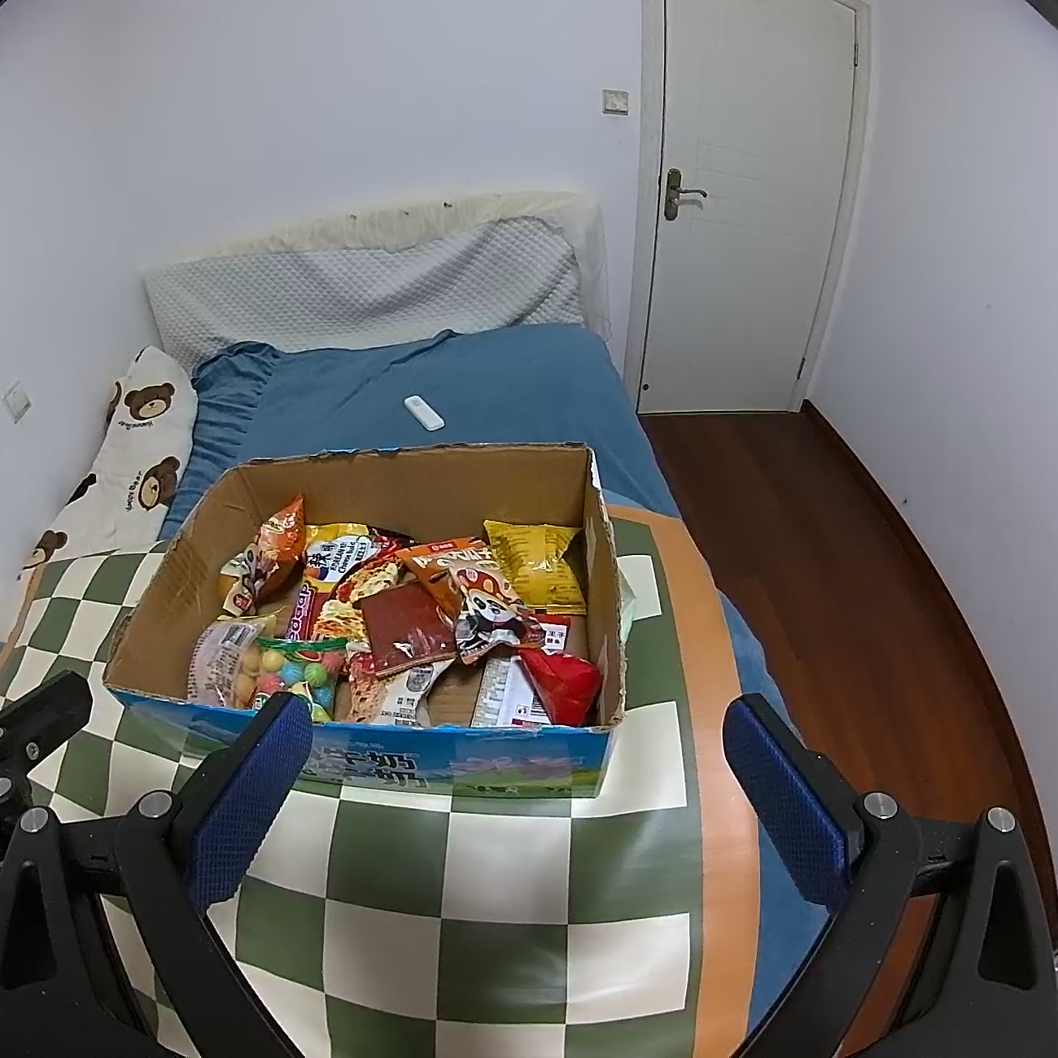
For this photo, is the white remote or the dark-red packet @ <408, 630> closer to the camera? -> The dark-red packet
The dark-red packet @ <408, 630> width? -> Around 2.2 inches
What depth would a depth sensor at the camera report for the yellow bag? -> Around 15.2 inches
